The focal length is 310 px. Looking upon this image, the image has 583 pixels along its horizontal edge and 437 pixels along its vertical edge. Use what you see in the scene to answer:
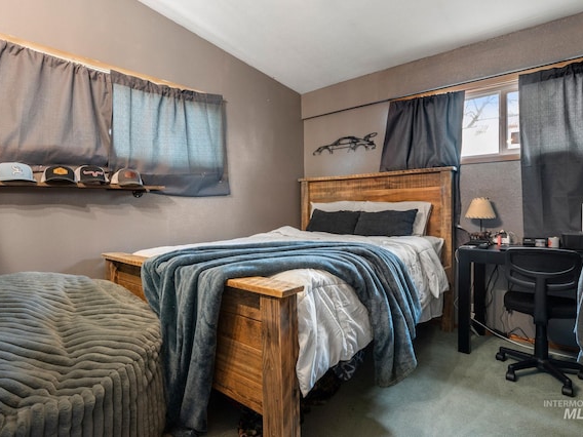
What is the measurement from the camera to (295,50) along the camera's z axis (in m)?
2.98

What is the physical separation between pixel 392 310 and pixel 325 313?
1.43ft

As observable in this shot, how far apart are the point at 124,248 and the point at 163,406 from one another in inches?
54.5

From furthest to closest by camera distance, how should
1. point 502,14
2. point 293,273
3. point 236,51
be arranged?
1. point 236,51
2. point 502,14
3. point 293,273

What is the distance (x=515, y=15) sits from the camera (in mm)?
2322

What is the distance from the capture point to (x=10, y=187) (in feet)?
6.25

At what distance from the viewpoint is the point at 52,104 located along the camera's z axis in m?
2.03

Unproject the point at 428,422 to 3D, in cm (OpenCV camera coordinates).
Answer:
(66, 98, 148)

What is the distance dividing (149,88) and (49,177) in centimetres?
105

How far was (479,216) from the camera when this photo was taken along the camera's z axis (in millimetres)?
2463

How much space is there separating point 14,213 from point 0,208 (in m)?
0.07

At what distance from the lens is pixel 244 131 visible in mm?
3254

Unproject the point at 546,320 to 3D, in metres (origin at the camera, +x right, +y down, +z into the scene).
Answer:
(1.49, 0.60, 1.81)

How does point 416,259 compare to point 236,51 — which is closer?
point 416,259

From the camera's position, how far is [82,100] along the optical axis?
215 centimetres

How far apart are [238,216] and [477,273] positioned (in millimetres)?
2247

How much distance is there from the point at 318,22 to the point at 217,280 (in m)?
2.35

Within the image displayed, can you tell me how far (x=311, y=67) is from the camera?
3.26 m

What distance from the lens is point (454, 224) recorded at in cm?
277

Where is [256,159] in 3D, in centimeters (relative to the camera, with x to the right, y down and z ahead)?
(-39, -65, 338)

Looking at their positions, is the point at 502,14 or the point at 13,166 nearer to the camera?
the point at 13,166

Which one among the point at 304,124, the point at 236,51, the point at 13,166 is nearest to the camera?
the point at 13,166

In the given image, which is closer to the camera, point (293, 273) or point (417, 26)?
point (293, 273)
